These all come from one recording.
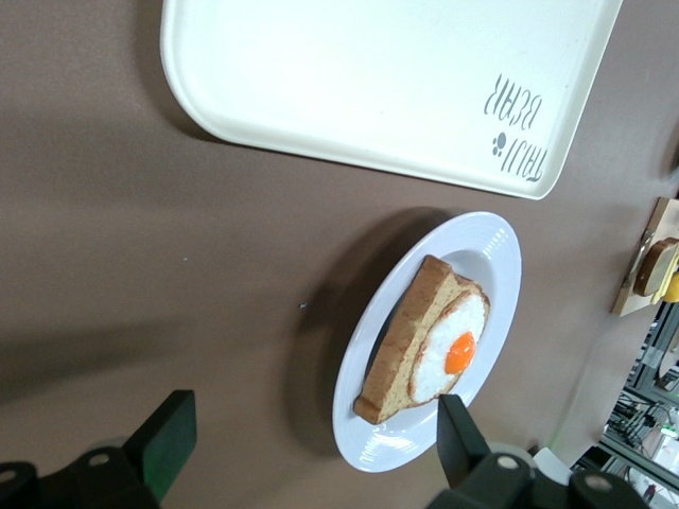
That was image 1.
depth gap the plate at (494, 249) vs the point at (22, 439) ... 153 millimeters
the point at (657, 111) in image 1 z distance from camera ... 572 millimeters
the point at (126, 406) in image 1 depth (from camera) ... 200 millimeters
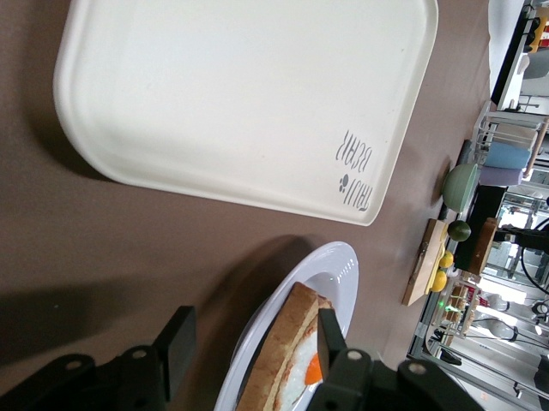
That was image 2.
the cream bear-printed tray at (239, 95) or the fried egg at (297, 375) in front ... the cream bear-printed tray
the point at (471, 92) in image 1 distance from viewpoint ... 288 millimeters
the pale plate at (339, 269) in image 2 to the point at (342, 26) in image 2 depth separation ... 58 millimeters
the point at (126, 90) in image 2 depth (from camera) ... 134 millimeters
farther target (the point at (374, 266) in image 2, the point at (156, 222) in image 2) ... the point at (374, 266) in image 2
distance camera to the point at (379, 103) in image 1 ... 237 millimeters
